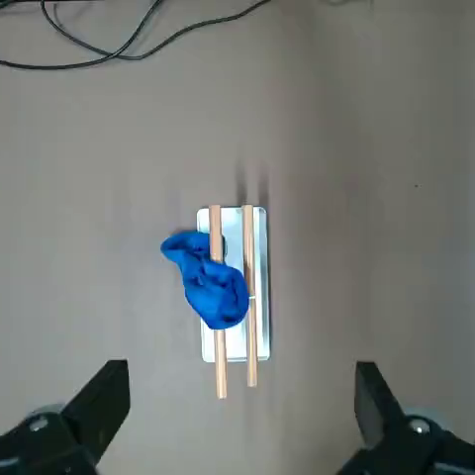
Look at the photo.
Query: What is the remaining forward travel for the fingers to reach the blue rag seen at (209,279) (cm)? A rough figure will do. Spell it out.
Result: Thirty centimetres.
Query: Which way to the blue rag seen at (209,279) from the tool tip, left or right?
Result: Left.
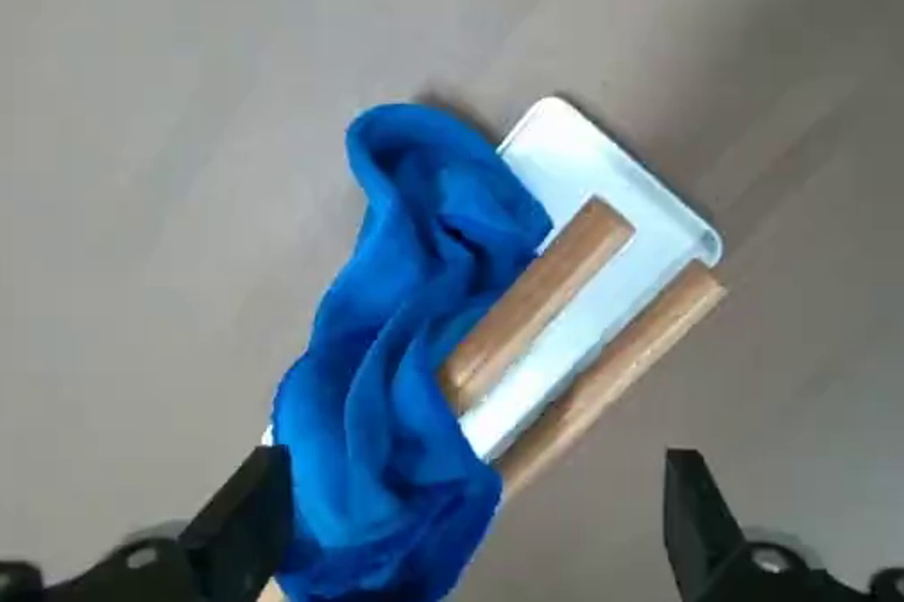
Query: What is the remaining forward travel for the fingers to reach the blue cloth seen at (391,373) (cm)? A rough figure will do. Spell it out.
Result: Six centimetres.
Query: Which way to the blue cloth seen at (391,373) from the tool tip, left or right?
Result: Left.
